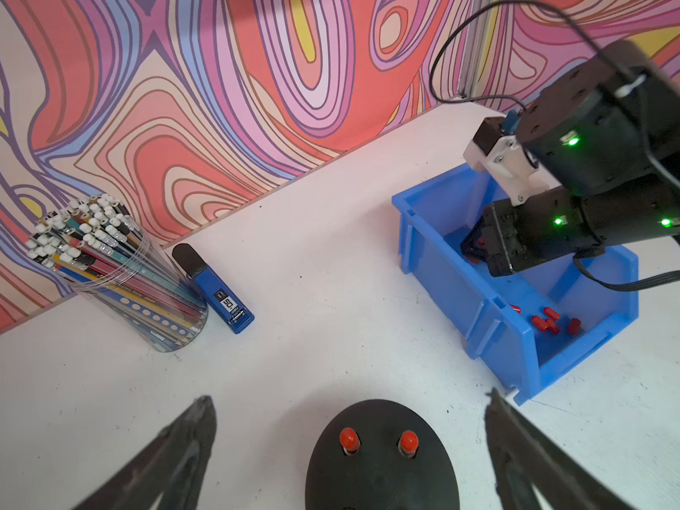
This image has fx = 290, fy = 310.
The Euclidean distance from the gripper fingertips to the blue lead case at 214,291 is 343 mm.
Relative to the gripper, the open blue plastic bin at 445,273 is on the right.
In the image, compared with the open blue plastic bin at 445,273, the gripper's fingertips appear lower.
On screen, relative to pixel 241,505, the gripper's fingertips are higher.
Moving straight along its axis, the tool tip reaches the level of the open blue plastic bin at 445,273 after 222 mm.
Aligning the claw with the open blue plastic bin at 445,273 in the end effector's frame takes 115 mm right and 84 mm down.
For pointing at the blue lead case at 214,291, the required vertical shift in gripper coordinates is down.
